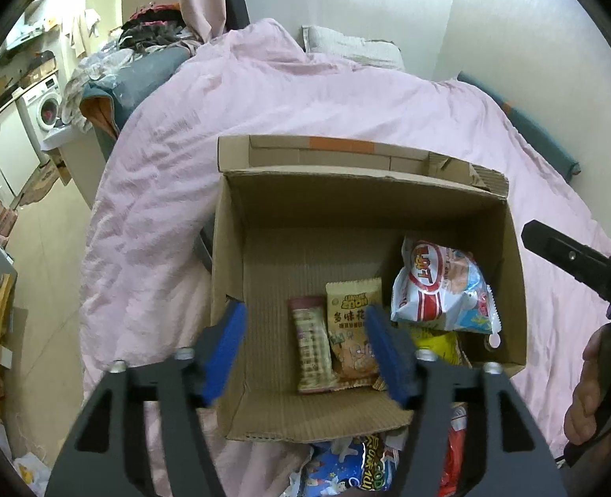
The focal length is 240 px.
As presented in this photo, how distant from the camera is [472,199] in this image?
0.628 ft

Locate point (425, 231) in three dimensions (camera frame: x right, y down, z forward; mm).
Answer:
(147, -20, 272)

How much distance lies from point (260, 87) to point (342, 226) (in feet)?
1.692

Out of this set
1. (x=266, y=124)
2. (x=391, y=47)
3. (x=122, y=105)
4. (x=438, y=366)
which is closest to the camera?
(x=438, y=366)

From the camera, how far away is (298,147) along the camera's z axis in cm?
31.4

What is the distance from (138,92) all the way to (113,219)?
223mm

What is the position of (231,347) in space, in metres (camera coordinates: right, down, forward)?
(-0.030, 0.041, 0.090)

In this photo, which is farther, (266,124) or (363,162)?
(266,124)

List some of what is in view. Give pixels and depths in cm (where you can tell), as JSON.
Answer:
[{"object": "pink-covered bed", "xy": [342, 94], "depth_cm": 63.0}, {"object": "open cardboard box", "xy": [514, 267]}]

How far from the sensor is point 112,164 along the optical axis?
241 mm

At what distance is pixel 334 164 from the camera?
32.6 centimetres

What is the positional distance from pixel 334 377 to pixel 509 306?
19.5cm

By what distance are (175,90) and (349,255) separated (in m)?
0.407

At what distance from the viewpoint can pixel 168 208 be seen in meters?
0.288

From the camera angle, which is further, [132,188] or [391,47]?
[391,47]

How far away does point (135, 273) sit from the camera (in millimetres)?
243

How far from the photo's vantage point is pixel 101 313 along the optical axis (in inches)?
7.87

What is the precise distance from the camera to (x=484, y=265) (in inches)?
8.79
